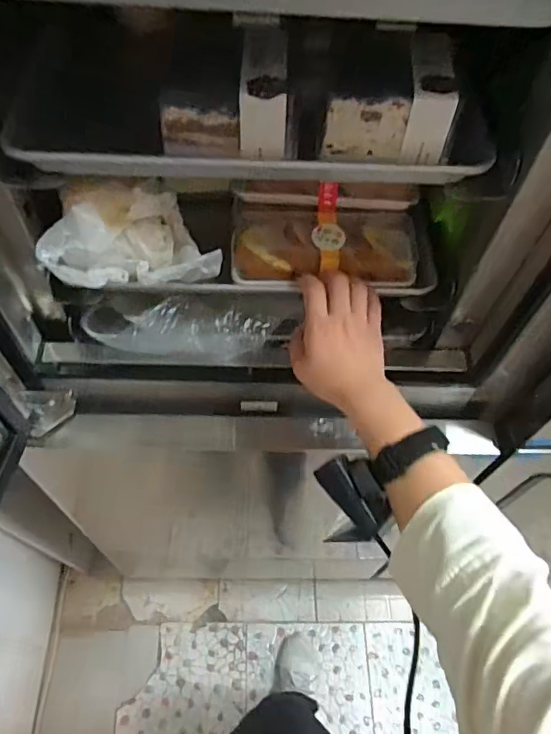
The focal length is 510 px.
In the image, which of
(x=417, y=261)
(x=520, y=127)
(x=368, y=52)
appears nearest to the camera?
(x=520, y=127)

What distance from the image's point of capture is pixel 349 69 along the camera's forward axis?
1.606 ft

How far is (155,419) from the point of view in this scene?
1.41 metres

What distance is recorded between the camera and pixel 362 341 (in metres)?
0.48

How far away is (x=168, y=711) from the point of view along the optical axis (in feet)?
3.58

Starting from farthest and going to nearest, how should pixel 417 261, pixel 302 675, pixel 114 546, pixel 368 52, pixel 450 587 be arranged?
pixel 114 546
pixel 302 675
pixel 417 261
pixel 368 52
pixel 450 587

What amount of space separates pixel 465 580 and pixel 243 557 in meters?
1.07

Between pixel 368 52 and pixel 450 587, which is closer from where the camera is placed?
pixel 450 587

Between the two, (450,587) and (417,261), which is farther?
(417,261)

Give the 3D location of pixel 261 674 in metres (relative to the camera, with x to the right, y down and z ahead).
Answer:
(-0.033, 0.735, 1.144)

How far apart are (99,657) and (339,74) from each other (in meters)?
1.26

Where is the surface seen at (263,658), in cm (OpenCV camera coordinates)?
(-2.8, 71.0, 116.6)

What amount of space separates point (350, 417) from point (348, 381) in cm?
3.2

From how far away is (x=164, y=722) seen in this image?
1.08 m

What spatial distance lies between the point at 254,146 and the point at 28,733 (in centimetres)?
124.4

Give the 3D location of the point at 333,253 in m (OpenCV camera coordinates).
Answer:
(0.058, -0.111, 0.532)

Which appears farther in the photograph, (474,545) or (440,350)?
(440,350)

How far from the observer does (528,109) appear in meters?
0.41

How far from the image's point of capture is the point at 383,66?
1.585 feet

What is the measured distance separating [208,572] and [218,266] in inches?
40.57

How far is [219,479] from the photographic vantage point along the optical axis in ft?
4.58

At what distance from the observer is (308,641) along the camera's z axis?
3.959ft

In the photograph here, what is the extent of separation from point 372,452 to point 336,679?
1003mm
